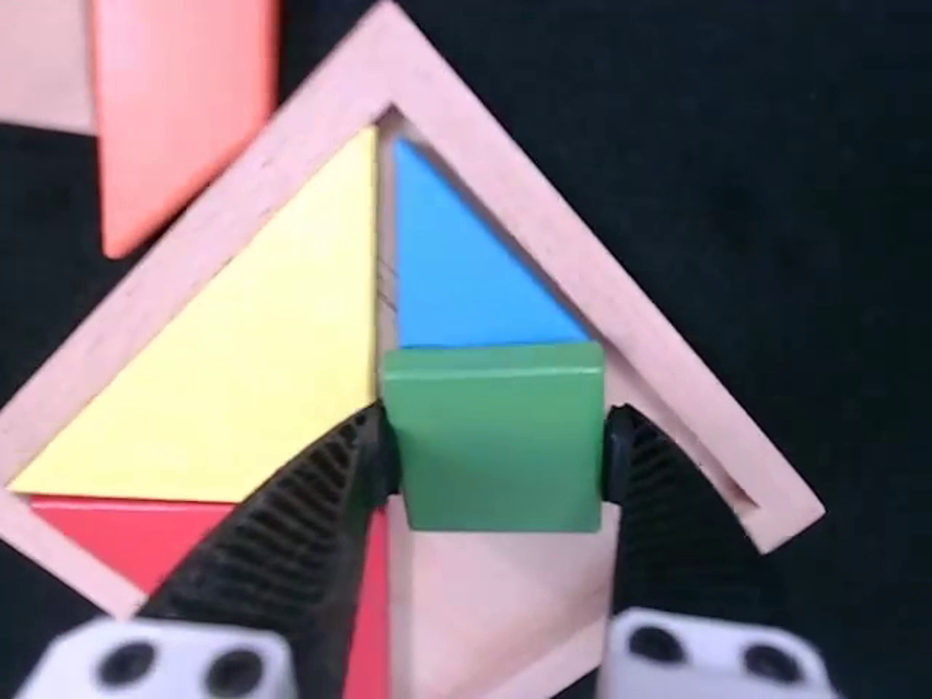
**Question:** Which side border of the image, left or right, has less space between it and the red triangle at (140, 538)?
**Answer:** left

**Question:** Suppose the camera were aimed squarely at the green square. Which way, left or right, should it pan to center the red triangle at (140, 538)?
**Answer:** left

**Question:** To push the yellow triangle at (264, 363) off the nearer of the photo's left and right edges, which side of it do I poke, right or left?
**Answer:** right

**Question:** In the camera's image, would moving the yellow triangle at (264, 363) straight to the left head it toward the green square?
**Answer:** no

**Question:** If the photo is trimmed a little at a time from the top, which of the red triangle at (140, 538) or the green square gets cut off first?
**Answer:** the green square

